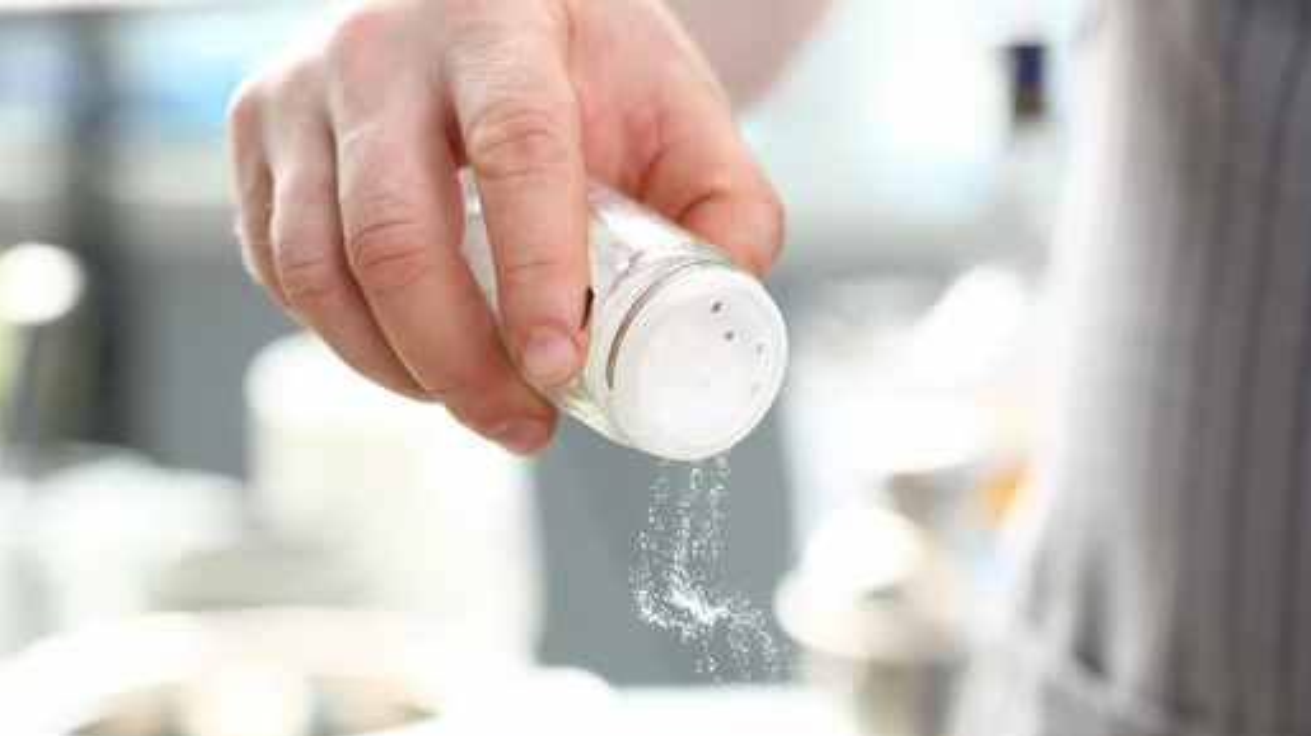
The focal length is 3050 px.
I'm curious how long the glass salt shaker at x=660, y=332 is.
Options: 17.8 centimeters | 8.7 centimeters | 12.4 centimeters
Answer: 8.7 centimeters
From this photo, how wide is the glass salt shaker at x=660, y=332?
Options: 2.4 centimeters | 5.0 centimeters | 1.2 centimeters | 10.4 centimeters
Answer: 5.0 centimeters
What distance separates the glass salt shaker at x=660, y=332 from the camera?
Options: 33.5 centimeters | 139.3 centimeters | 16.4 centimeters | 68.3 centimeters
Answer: 68.3 centimeters
